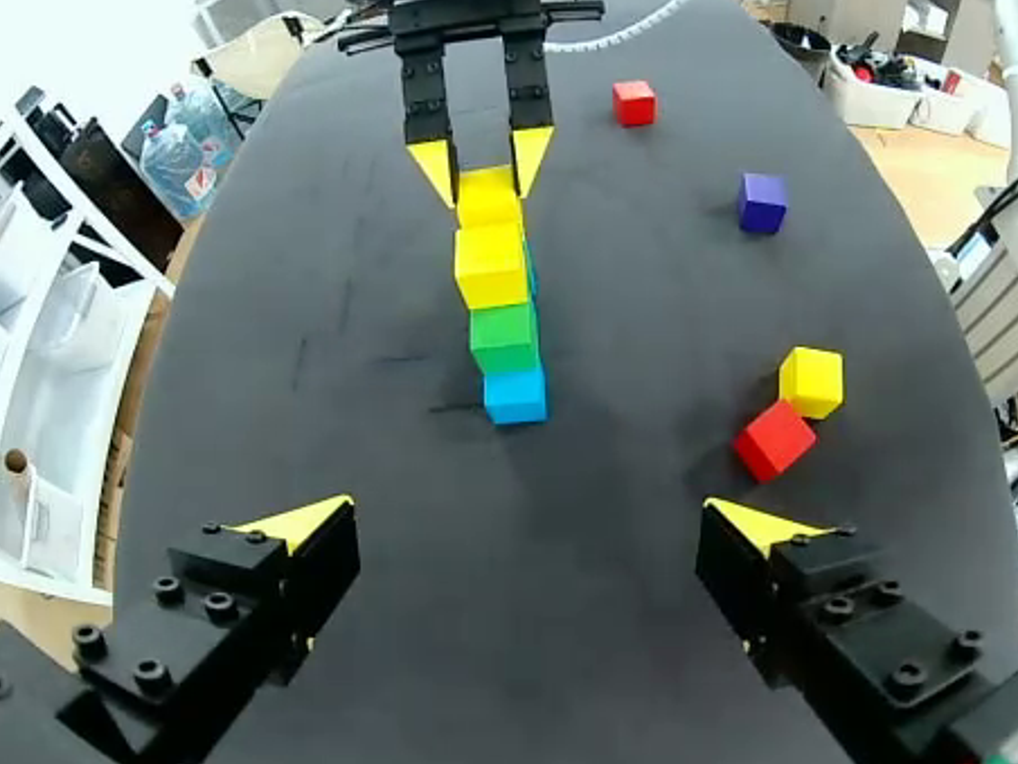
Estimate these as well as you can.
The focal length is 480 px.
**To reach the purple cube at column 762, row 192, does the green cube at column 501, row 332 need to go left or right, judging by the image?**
right

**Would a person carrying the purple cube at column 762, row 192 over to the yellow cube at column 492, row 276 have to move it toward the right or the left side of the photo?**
left

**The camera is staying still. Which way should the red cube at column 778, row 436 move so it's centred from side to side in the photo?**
left

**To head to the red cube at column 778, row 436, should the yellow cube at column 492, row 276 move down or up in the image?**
down

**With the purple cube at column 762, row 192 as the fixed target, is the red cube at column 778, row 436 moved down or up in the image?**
up

